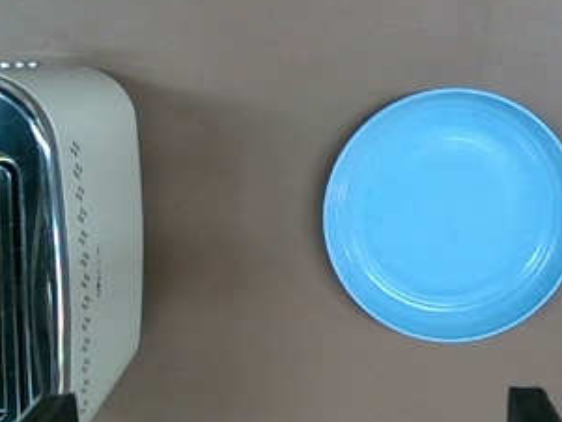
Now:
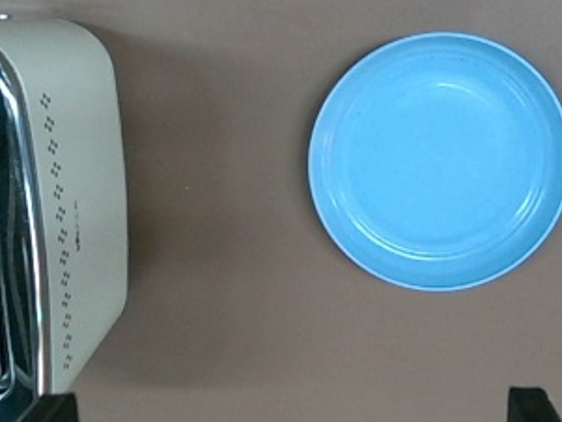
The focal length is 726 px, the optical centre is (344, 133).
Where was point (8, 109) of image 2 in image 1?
[41, 156]
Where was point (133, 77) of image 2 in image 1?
[154, 125]
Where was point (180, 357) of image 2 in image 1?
[189, 404]
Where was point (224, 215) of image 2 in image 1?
[238, 263]
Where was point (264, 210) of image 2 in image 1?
[277, 258]
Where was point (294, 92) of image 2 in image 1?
[310, 143]
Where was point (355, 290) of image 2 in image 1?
[366, 340]
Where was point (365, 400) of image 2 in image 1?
out of view
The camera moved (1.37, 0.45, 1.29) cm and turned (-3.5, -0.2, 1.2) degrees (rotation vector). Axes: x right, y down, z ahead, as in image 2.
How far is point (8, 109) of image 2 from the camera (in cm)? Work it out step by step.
Match in image 1: (41, 156)
Lens distortion: small
With the camera's turn undone = (41, 156) rotated by (3.5, 0.2, -1.2) degrees = (44, 118)
Shift in x = 44 - 8 = 36 px
Pixels from centre = 44 - 344 = -300 px
Depth = (focal length * move right - pixels from centre * move ahead) / shift = (726 * 1.37 - (-300) * 1.29) / 36 = (994.62 - (-387)) / 36 = 1381.62 / 36 = 38.4 cm
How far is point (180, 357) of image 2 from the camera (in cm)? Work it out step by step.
Match in image 1: (189, 404)
Lens distortion: small
With the camera's turn undone = (189, 404) rotated by (3.5, 0.2, -1.2) degrees = (200, 357)
Shift in x = 200 - 180 = 20 px
Pixels from centre = 200 - 344 = -144 px
Depth = (focal length * move right - pixels from centre * move ahead) / shift = (726 * 1.37 - (-144) * 1.29) / 20 = (994.62 - (-185.76)) / 20 = 1180.38 / 20 = 59.0 cm
